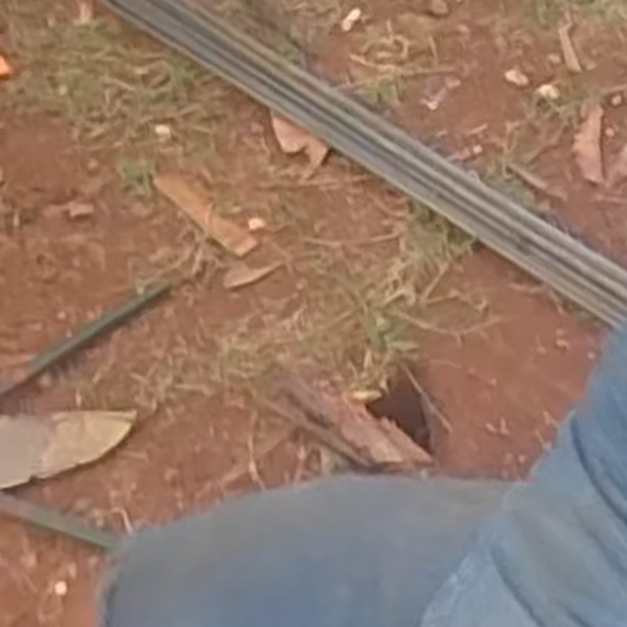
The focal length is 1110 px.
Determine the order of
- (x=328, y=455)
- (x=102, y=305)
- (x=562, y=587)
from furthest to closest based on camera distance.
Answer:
(x=102, y=305), (x=328, y=455), (x=562, y=587)

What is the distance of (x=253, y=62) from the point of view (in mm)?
1037

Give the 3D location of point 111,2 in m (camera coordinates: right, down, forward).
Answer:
(-0.212, -0.325, 1.142)

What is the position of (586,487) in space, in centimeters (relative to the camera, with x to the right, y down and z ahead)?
(7.8, 5.0, 32.2)

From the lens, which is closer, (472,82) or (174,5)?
(472,82)

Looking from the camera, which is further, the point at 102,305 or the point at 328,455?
the point at 102,305

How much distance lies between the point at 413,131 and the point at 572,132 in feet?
0.45

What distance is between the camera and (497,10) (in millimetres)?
1052

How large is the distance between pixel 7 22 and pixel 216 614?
0.81 m

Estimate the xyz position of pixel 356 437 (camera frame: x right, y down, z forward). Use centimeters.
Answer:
(3.1, 8.7, 79.4)

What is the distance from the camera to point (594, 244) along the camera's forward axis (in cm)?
87.9

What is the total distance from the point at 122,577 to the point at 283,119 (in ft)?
1.64

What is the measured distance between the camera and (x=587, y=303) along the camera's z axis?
848mm

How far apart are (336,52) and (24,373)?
0.42 m

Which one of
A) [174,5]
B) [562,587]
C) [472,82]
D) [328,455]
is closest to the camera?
[562,587]

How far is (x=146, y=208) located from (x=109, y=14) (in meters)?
0.28

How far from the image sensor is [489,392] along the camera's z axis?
819 mm

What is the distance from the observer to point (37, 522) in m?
0.78

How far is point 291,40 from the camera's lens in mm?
1047

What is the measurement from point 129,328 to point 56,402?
81 millimetres

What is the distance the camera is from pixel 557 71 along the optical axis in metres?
1.00

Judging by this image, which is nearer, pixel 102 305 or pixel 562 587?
pixel 562 587

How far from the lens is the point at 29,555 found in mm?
769
